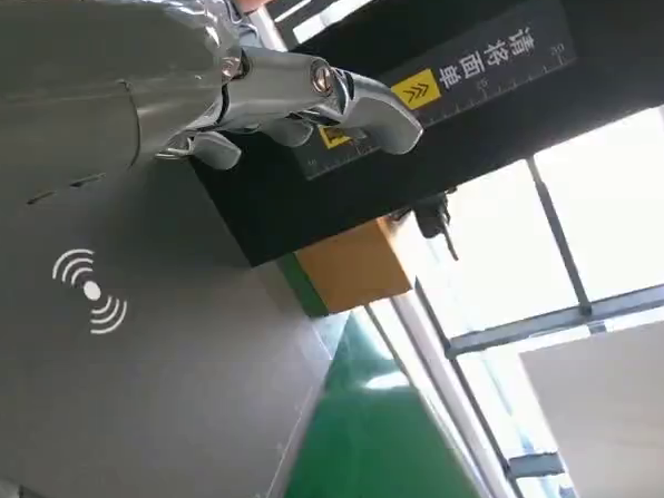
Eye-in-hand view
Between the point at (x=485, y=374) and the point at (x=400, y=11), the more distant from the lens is the point at (x=485, y=374).
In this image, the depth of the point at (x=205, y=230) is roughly 41.0 cm.
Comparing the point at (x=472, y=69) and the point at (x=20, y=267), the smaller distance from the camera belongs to the point at (x=20, y=267).
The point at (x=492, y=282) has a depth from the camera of 246.6 cm.
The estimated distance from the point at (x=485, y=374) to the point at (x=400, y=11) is 257.4 cm.
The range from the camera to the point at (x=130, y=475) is 25.4 cm.
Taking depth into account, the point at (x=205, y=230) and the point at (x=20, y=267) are 17.9 cm apart.
